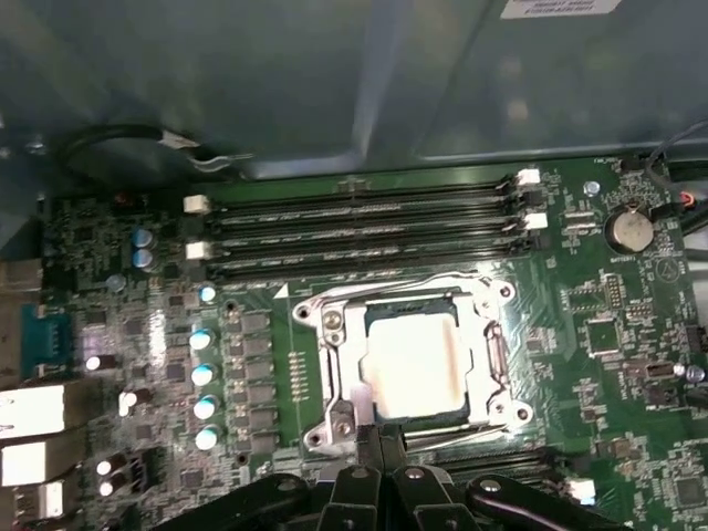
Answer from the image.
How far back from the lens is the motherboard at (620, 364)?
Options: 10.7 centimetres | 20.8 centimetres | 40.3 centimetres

20.8 centimetres

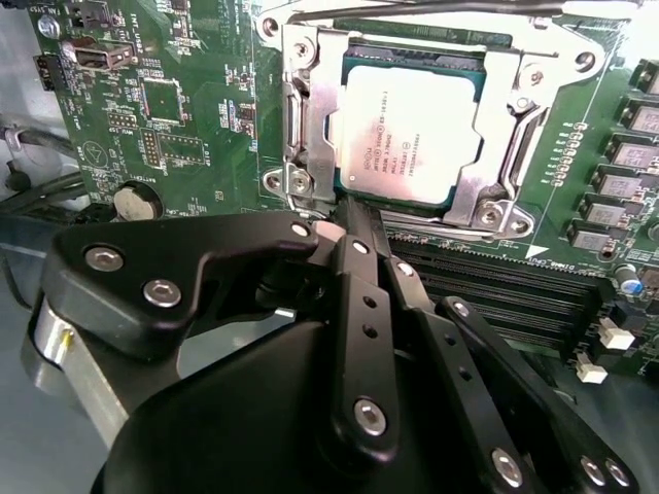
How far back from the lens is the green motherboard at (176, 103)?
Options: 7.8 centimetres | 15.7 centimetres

15.7 centimetres

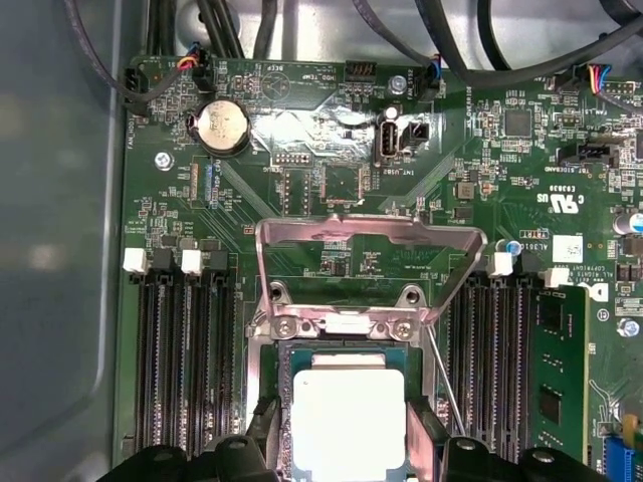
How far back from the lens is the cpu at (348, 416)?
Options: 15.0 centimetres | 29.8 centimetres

15.0 centimetres

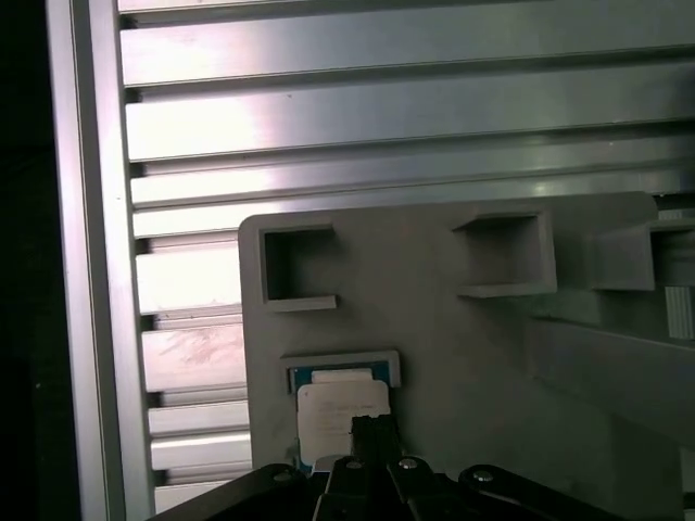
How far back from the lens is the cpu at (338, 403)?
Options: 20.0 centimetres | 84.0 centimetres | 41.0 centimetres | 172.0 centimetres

20.0 centimetres

